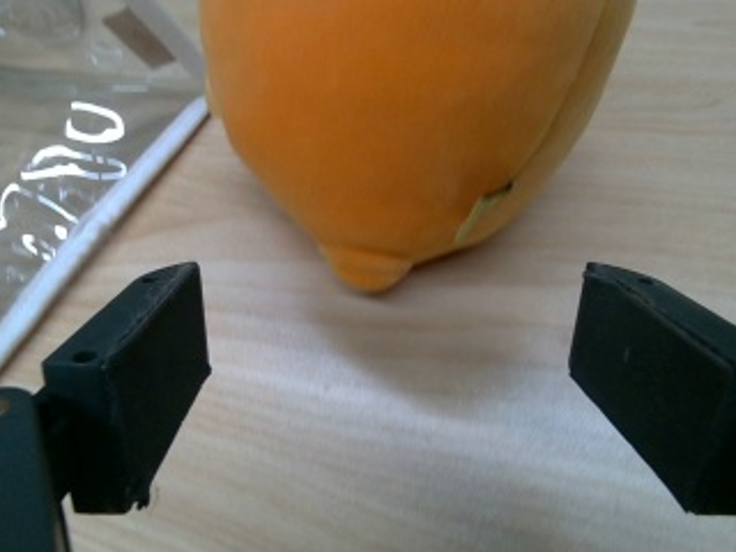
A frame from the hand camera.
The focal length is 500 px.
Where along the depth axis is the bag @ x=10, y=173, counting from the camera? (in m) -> about 0.236 m
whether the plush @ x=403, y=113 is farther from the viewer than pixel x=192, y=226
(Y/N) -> N
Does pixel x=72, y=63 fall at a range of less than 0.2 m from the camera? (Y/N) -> N
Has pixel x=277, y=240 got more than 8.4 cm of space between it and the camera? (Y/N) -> Y
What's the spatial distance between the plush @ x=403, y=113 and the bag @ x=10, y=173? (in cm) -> about 22.3 cm
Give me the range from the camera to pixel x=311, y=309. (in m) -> about 0.167 m
